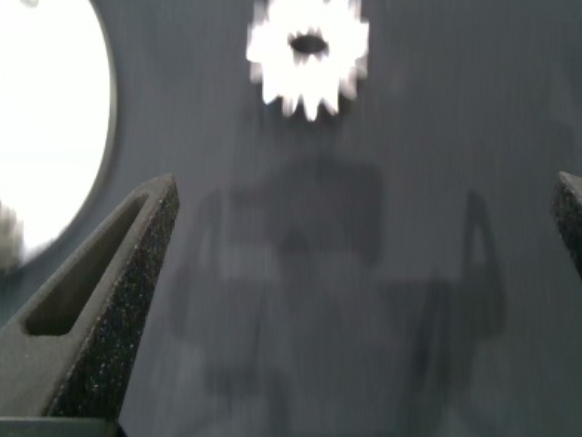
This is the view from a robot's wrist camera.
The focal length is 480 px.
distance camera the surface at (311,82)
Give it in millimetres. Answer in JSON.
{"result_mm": 171}
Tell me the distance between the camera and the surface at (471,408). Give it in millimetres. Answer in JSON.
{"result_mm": 194}
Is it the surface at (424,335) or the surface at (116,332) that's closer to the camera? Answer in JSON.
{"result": "surface at (116,332)"}
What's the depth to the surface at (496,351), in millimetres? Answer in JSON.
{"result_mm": 191}
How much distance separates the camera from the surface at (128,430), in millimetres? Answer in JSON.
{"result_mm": 201}
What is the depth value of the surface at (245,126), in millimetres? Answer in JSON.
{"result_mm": 189}
